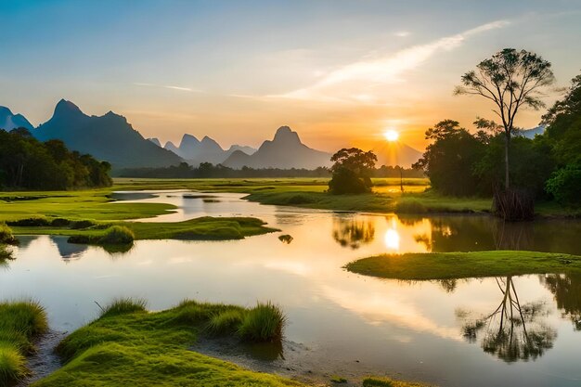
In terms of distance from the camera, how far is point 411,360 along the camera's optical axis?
1327cm

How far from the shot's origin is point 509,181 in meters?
65.8

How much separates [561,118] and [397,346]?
6230 centimetres

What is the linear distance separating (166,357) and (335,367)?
4.36 metres

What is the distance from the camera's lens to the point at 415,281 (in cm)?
2325

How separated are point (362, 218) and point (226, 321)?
4648 centimetres

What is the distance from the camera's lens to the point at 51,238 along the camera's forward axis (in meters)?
36.8

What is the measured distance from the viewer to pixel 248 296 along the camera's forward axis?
20.7m

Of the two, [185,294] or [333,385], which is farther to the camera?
[185,294]

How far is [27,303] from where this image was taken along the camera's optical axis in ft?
52.9

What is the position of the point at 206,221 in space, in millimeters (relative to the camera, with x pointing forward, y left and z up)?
(47812, 8257, -2737)

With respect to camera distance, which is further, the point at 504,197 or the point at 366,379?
the point at 504,197

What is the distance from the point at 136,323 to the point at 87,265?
13.3 m

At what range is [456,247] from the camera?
35375 millimetres

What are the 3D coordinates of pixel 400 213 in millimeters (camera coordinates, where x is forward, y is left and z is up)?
(66875, -15122, -2808)

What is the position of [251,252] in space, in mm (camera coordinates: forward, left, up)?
(32500, 2574, -3969)

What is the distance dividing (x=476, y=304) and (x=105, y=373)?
14.1 meters

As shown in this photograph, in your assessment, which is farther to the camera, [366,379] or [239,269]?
[239,269]

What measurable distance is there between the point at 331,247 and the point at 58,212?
1398 inches

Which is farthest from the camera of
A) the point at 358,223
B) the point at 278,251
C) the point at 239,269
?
the point at 358,223

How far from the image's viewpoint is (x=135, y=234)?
39.6 meters

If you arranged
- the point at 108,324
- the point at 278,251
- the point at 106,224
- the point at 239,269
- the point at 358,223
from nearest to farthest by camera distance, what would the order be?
1. the point at 108,324
2. the point at 239,269
3. the point at 278,251
4. the point at 106,224
5. the point at 358,223

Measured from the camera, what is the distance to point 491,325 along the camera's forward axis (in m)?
16.7
